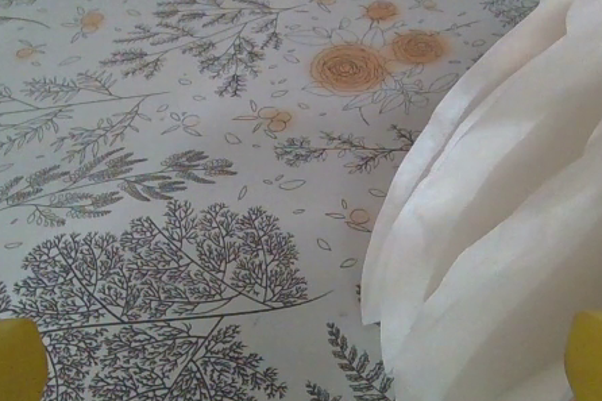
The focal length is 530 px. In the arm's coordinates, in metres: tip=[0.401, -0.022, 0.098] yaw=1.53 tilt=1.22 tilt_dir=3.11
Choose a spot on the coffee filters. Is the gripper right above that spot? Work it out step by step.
Coffee filters: at (566, 195)
Where the gripper would land: below the image
Error right in the image ≈ 0.059 m
Error up in the image ≈ 0.032 m
Image right, in the arm's axes = (cos(yaw), sin(yaw)) = (cos(1.53), sin(1.53)) = (0.041, 0.999)
Image up, in the arm's axes = (-sin(yaw), cos(yaw)) = (-0.999, 0.041)
Move = error right * image right + error up * image up = 0.059 * (0.041, 0.999) + 0.032 * (-0.999, 0.041) = (-0.030, 0.060) m
Target = tip + move = (0.401, -0.022) + (-0.030, 0.060) = (0.371, 0.038) m
Length of the move = sqrt((-0.030)^2 + 0.060^2) = 0.067 m
Lined up (within 0.02 m)? 0.067 >= 0.02, so no
